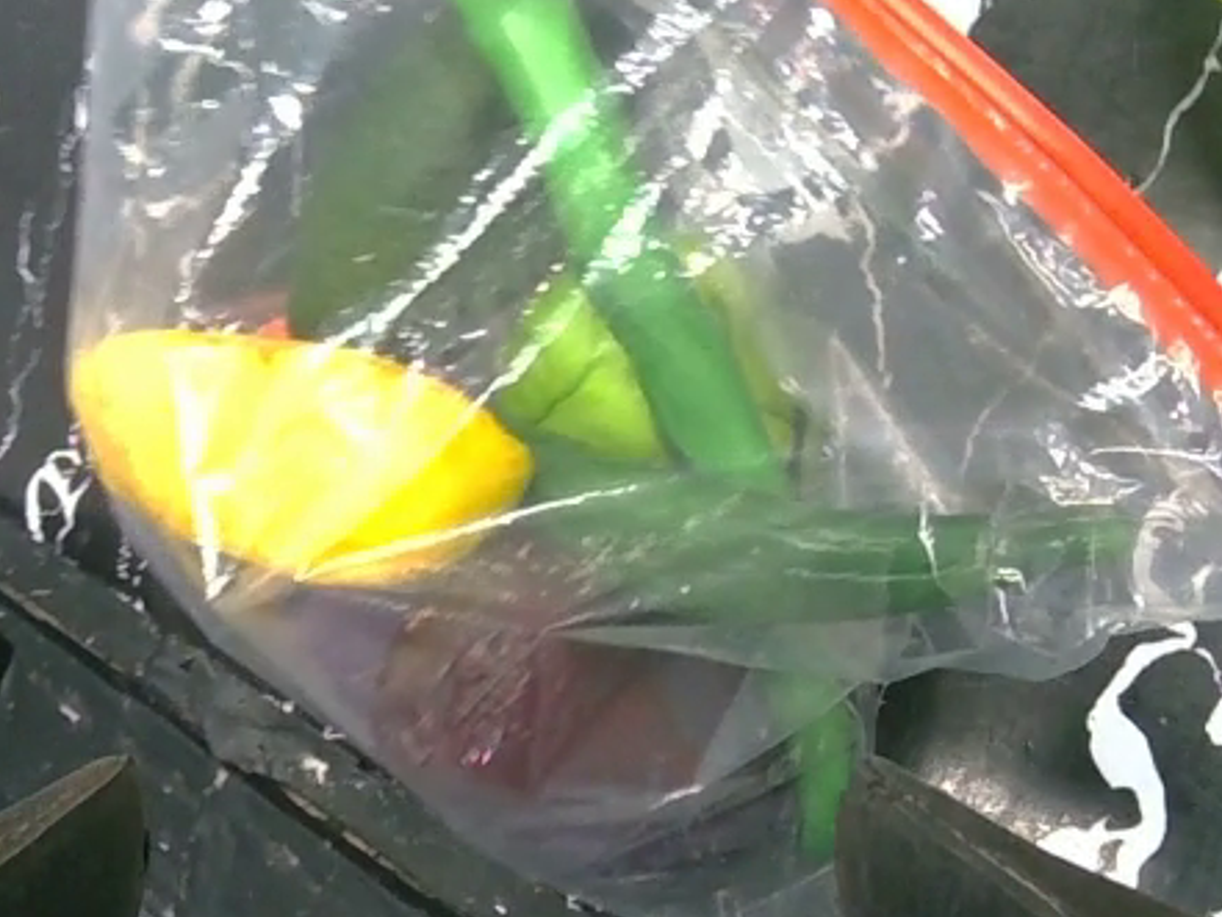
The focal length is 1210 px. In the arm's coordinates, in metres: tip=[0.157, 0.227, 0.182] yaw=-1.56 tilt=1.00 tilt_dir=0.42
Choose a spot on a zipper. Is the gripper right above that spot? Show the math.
Zipper: pixel (1026, 148)
Spot straight below the gripper: (738, 728)
Offset right in the image ≈ 0.054 m
Offset up in the image ≈ 0.093 m
Image right, in the arm's axes = (cos(yaw), sin(yaw)) = (cos(-1.56), sin(-1.56)) = (0.011, -1.000)
Image up, in the arm's axes = (-sin(yaw), cos(yaw)) = (1.000, 0.011)
Move = offset right × image right + offset up × image up = 0.054 × (0.011, -1.000) + 0.093 × (1.000, 0.011) = (0.094, -0.053) m
Goal = tip + move = (0.157, 0.227) + (0.094, -0.053) = (0.251, 0.174) m
Distance to move = √(0.094² + (-0.053)²) = 0.108 m
Lined up (within 0.02 m)? 0.108 ≥ 0.02, so no
